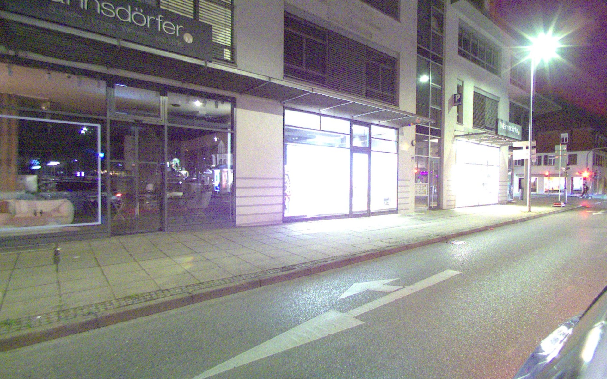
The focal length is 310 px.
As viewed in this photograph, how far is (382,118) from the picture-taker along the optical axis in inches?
485

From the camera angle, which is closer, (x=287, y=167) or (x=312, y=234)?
(x=312, y=234)

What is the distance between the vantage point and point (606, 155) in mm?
43346

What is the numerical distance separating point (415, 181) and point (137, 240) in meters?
11.6

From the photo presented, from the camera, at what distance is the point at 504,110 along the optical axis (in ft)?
67.1

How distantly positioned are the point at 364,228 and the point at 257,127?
13.7ft

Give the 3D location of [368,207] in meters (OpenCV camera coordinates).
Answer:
(2.68, 0.82, 12.25)

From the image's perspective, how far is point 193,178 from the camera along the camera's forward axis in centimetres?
1349

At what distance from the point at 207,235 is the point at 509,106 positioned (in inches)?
867

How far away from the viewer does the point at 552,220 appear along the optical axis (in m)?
13.0

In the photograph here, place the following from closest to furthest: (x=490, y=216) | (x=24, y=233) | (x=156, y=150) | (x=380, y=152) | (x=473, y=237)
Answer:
(x=24, y=233) → (x=473, y=237) → (x=490, y=216) → (x=156, y=150) → (x=380, y=152)

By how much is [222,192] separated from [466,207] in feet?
40.5

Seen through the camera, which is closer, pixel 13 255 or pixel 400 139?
pixel 13 255

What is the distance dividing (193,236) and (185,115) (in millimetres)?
5832

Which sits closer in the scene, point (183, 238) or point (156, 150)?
point (183, 238)

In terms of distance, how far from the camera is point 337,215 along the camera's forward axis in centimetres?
1118

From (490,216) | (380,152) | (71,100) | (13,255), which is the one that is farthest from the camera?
(380,152)

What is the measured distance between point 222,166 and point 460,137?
12663 millimetres

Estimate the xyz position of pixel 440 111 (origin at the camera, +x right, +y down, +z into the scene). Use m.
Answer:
(7.19, -3.63, 15.97)

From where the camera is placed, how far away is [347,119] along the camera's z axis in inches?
451

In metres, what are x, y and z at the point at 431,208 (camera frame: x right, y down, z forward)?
(6.36, 1.05, 15.16)

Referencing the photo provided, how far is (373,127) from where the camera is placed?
504 inches

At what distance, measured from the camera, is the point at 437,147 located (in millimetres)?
16228
